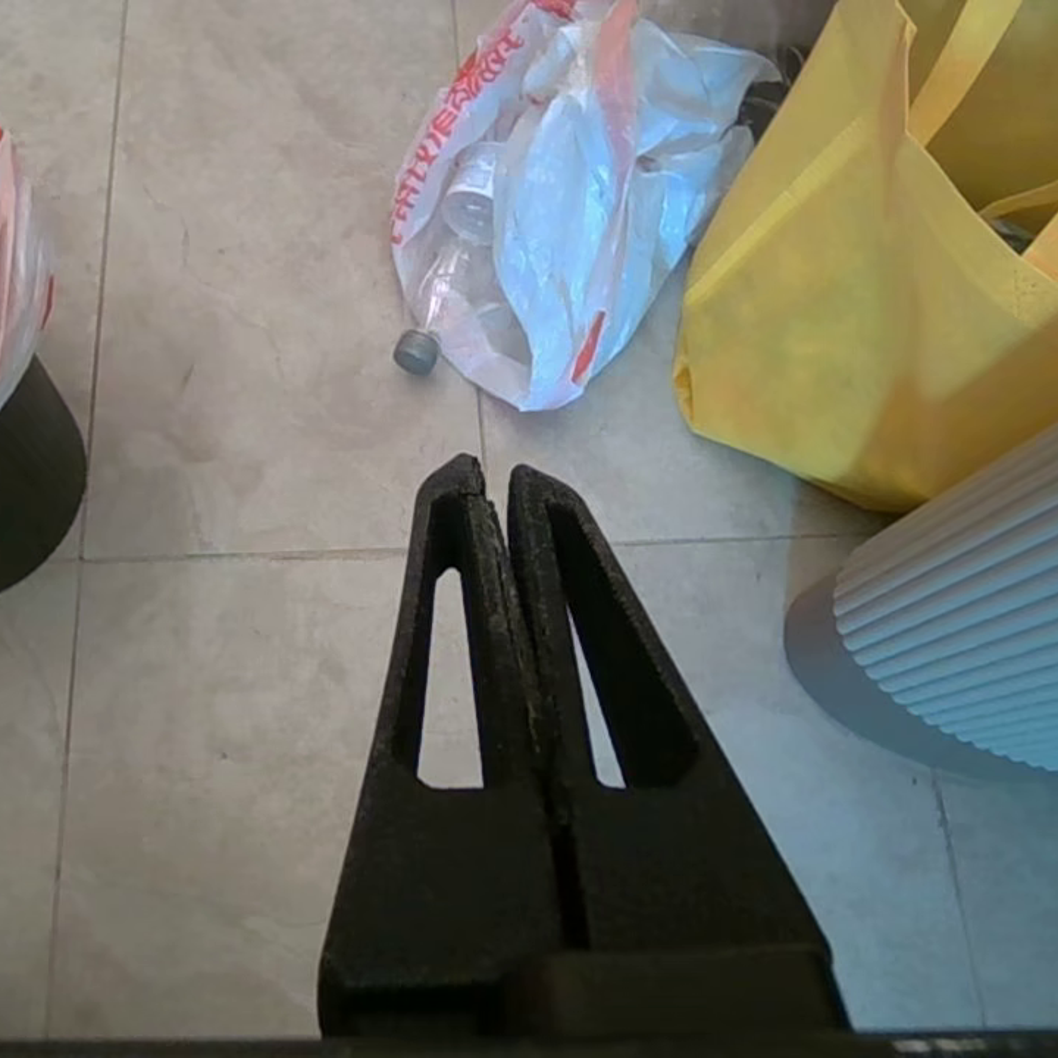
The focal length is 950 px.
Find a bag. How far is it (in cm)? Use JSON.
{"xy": [578, 149], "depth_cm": 56.3}
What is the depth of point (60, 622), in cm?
67.9
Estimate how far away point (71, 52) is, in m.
0.85
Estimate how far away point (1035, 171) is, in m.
0.48
